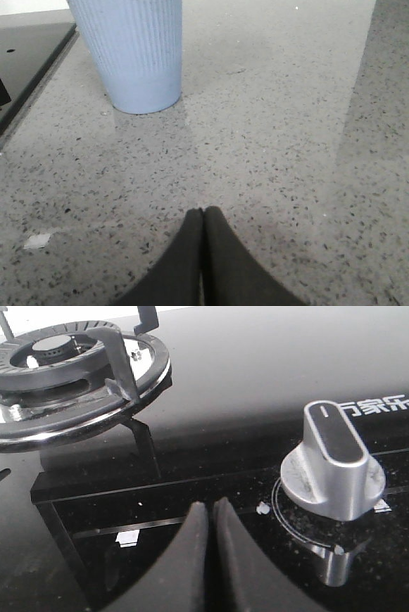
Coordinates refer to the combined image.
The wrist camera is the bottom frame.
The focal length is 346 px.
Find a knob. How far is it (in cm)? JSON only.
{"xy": [333, 460], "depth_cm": 12.8}
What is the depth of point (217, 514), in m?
0.106
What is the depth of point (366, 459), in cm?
12.7
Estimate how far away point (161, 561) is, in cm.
7.7
